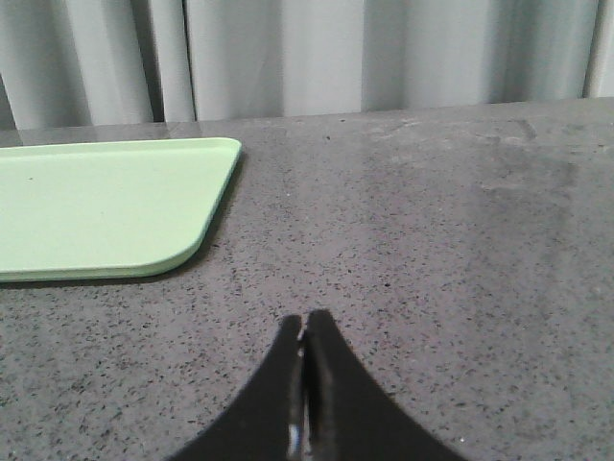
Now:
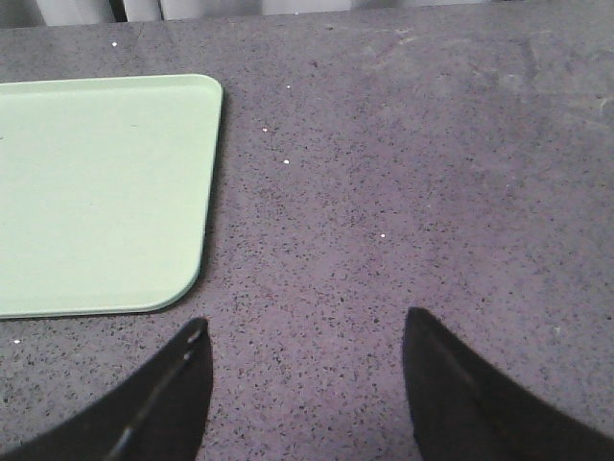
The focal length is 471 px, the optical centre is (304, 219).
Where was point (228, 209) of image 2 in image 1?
[236, 216]
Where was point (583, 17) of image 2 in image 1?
[575, 108]
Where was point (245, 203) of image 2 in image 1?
[253, 211]
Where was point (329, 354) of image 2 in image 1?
[334, 310]
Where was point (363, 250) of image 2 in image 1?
[372, 238]
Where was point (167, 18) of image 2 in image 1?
[199, 119]
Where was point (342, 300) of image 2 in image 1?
[349, 271]
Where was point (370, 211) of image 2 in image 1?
[380, 214]
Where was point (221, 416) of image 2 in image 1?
[202, 359]
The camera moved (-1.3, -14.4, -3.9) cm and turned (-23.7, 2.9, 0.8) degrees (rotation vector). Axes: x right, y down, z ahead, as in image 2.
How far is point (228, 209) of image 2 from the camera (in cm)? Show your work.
In image 1: (236, 216)
Lens distortion: small
With the camera's turn undone = (236, 216) rotated by (23.7, -2.9, -0.8) degrees = (202, 9)
Disparity in y = 9 - 209 = -200 px
Pixels from centre = 9 - 219 = -210 px
Depth = (focal length * move down - pixels from centre * move ahead) / disparity = (471 * (-14.4) - (-210) * (-3.9)) / (-200) = (-6782.4 - 819) / (-200) = -7601.4 / (-200) = 38.0 cm
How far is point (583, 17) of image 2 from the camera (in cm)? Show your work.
In image 1: (575, 108)
Lens distortion: small
With the camera's turn undone = (575, 108) rotated by (23.7, -2.9, -0.8) degrees = (594, -132)
Disparity in y = -132 - 17 = -149 px
Pixels from centre = -132 - 219 = -351 px
Depth = (focal length * move down - pixels from centre * move ahead) / disparity = (471 * (-14.4) - (-351) * (-3.9)) / (-149) = (-6782.4 - 1368.9) / (-149) = -8151.3 / (-149) = 54.7 cm
